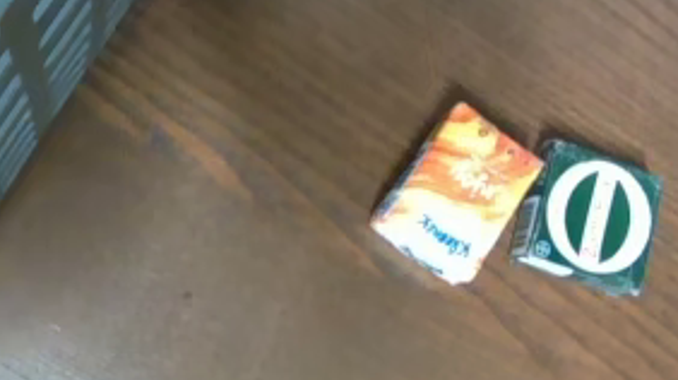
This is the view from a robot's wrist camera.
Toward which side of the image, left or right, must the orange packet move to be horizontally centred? Left
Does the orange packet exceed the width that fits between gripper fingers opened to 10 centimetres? No
